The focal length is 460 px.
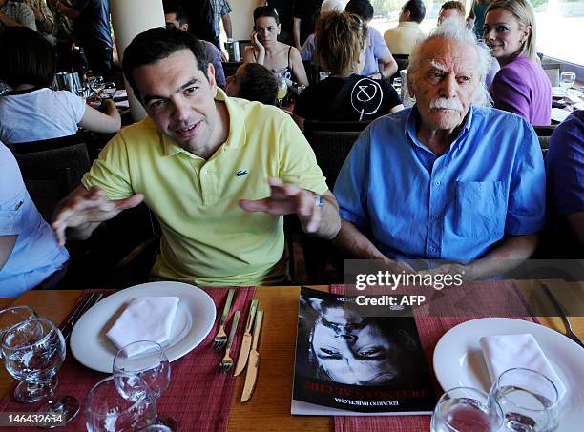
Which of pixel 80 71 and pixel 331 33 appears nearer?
pixel 331 33

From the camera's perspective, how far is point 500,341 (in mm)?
968

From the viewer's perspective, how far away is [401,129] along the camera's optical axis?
1685mm

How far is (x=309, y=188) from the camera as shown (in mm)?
1537

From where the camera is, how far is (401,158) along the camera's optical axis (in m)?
1.66

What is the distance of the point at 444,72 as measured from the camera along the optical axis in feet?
5.25

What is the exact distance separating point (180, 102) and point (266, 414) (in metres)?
0.93

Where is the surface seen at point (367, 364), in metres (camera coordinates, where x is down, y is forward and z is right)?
(0.31, 0.96, 0.16)

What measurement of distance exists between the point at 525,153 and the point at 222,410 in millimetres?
1302

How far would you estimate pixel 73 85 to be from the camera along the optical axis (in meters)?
3.73

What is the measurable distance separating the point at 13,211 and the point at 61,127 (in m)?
1.30

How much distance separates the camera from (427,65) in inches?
64.0

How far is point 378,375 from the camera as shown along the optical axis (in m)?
0.94

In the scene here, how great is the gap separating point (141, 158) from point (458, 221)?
1.11 m

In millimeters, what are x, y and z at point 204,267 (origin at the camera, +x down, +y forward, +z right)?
(183, 1619, -311)

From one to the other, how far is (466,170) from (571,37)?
521 centimetres

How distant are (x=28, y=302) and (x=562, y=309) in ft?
4.54

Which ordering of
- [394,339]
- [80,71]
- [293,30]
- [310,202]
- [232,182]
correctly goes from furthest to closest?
[293,30] > [80,71] > [232,182] > [310,202] > [394,339]

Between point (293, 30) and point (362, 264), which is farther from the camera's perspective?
point (293, 30)

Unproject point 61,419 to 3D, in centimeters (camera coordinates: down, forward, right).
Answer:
(39, 87, -44)

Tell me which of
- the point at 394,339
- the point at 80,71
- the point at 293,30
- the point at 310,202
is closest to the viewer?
the point at 394,339

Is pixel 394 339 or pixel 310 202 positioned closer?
pixel 394 339

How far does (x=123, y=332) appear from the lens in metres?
1.06
